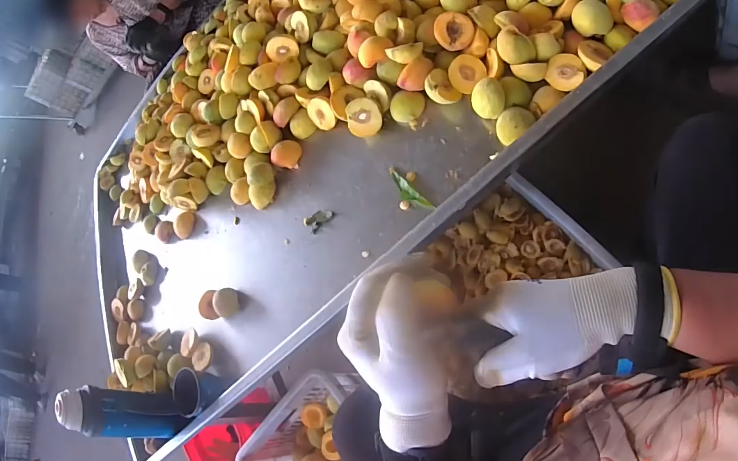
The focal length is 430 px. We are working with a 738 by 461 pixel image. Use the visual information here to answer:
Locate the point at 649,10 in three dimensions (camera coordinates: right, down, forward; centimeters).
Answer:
(38.0, -31.4, 44.4)

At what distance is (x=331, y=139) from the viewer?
30.18 inches

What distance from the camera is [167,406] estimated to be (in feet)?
2.33

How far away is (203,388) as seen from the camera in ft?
2.32

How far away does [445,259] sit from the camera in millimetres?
788

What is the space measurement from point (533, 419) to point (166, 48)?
158.8cm

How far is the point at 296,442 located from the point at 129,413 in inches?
16.41

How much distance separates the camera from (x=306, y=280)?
70.0 cm

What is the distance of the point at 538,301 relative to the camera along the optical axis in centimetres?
27.6

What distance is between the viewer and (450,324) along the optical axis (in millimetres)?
295

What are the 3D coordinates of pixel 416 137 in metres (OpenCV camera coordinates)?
(0.074, -0.146, 0.660)

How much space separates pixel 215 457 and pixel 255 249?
0.65 m

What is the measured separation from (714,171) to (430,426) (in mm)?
401

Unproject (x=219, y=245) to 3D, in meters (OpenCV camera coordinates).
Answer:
(-0.315, 0.030, 0.864)

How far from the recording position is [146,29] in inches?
49.12

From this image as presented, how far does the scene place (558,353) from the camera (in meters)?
0.26

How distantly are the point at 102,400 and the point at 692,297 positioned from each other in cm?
85.8
